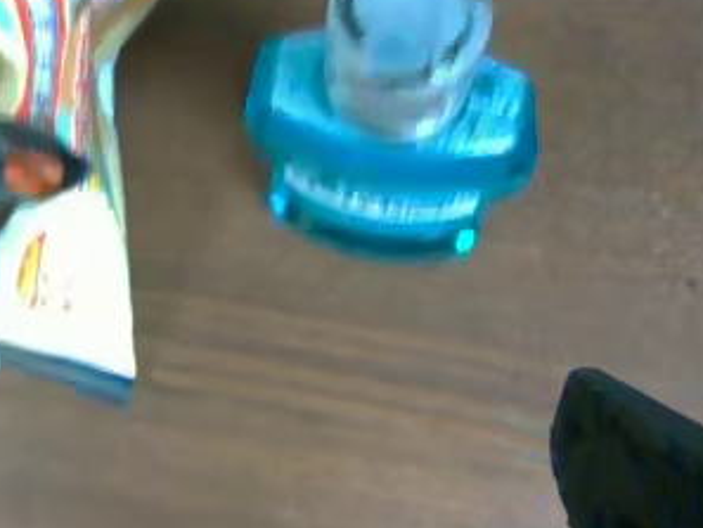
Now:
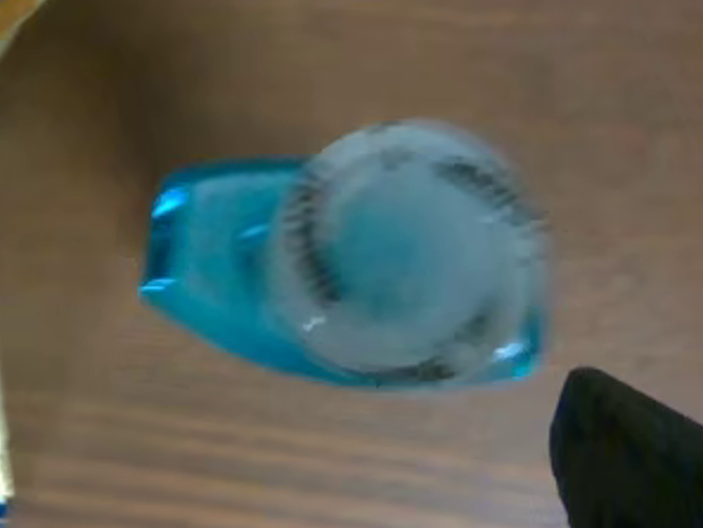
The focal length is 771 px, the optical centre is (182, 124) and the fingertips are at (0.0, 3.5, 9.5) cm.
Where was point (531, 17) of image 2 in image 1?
out of view
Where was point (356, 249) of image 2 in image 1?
[375, 12]
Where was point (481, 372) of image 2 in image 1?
[455, 81]
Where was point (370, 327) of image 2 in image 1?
[384, 52]
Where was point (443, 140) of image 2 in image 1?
out of view
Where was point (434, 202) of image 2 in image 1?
out of view
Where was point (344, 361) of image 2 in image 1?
[368, 71]
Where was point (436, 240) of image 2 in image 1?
[427, 6]
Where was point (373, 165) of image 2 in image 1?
out of view
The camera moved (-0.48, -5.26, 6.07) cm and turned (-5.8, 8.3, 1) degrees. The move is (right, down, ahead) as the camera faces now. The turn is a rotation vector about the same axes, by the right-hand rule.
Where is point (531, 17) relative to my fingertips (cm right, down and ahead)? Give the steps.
Same point in image 1: out of view, so can't triangulate
Depth by eye ≈ 27.7 cm
Right of the camera = (x − centre x) × depth ÷ focal length = (531 − 182) × 27.7 ÷ 771 = 12.5 cm
Down from the camera = (y − centre y) × depth ÷ focal length = (17 − 124) × 27.7 ÷ 771 = -3.8 cm
Offset = (right, down, depth) − fingertips = (12.5, -3.8, 27.7) − (0.0, 3.5, 9.5) = (12.5, -7.3, 18.2) cm
Would closing now pinch that exact spot? no
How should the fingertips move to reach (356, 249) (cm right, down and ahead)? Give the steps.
Same point in image 1: (375, 12)
Lens distortion: small
Corrected for the turn = (375, 12) rotated by (5.8, -8.3, -1) degrees = (260, -68)
Disparity in y = -68 − 249 = -317 px
Pixels from centre = -68 − 124 = -192 px
Depth = (focal length × move down − pixels from centre × move ahead) ÷ disparity = (771 × (-5.26) − (-192) × 6.07) ÷ (-317) = (-4055.46 − (-1165.44)) ÷ (-317) = -2890.02 ÷ (-317) = 9.1 cm
Right of the camera = (x − centre x) × depth ÷ focal length = (356 − 182) × 9.1 ÷ 771 = 2.1 cm
Down from the camera = (y − centre y) × depth ÷ focal length = (249 − 124) × 9.1 ÷ 771 = 1.5 cm
Offset = (right, down, depth) − fingertips = (2.1, 1.5, 9.1) − (0.0, 3.5, 9.5) = (2.1, -2.0, -0.4) cm
Would closing now pinch that exact spot? no
